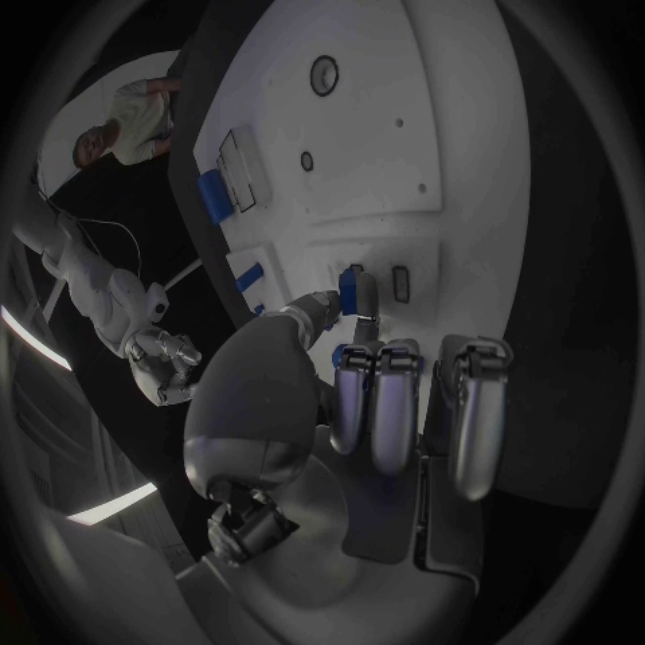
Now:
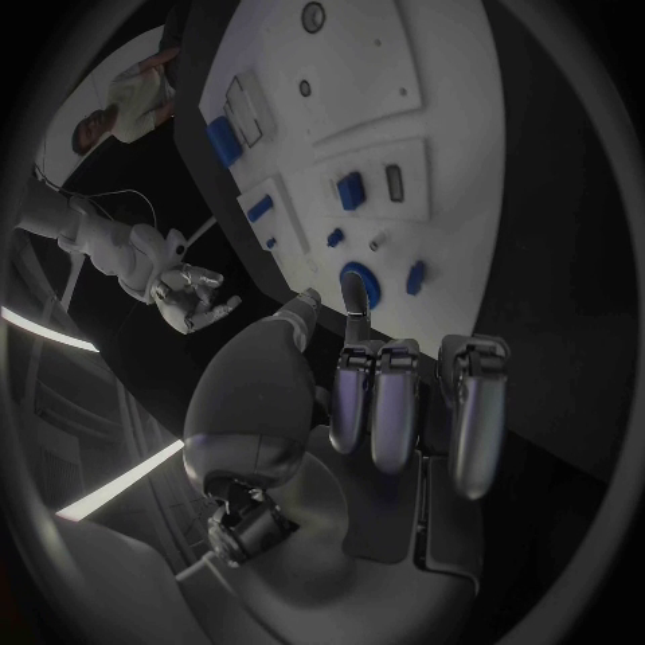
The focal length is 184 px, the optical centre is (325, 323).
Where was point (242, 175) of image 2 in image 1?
[233, 232]
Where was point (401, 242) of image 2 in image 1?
[400, 336]
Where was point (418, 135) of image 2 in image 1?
[433, 238]
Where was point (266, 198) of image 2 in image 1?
[257, 266]
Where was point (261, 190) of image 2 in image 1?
[251, 256]
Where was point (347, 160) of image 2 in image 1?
[349, 250]
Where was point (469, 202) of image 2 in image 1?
[478, 308]
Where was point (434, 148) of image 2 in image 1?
[448, 251]
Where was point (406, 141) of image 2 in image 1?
[419, 243]
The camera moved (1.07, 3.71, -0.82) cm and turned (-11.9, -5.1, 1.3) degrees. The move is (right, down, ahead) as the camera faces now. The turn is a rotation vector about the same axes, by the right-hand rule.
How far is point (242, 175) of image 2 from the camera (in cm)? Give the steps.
Match in image 1: (233, 232)
Lens distortion: too large to triangulate
Estimated depth: about 26.5 cm
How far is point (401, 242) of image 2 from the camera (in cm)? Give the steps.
Match in image 1: (400, 336)
Lens distortion: too large to triangulate
Estimated depth: about 16.0 cm
